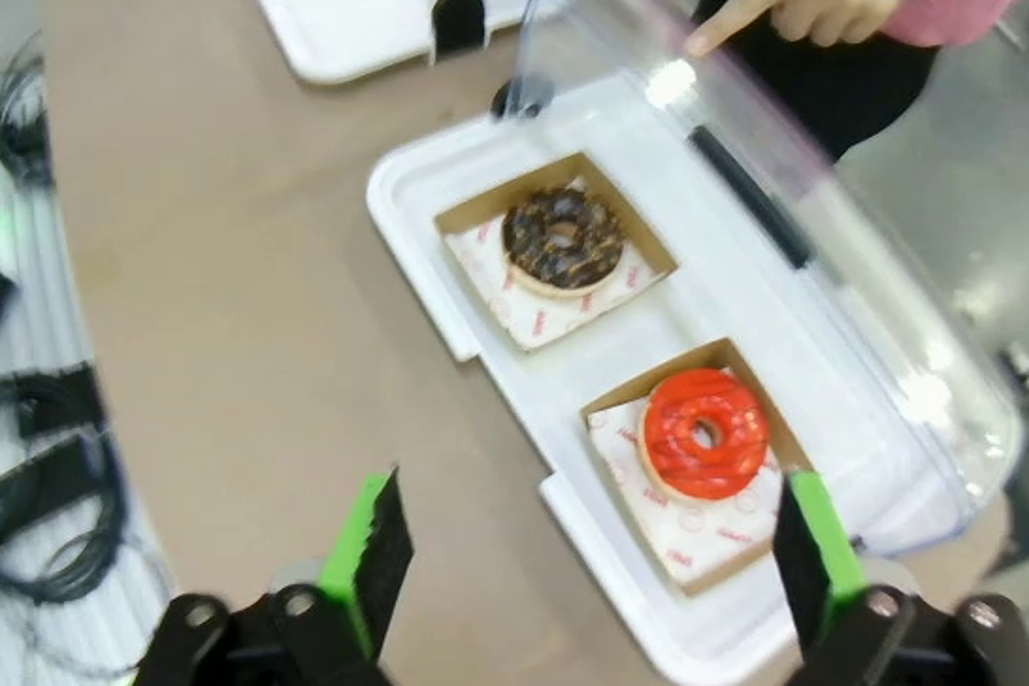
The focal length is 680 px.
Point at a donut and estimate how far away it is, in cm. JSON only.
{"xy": [709, 398], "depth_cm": 45.7}
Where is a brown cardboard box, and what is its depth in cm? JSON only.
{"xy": [720, 355], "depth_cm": 49.1}
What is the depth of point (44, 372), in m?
0.533
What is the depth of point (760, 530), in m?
0.449
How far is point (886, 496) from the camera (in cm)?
47.8
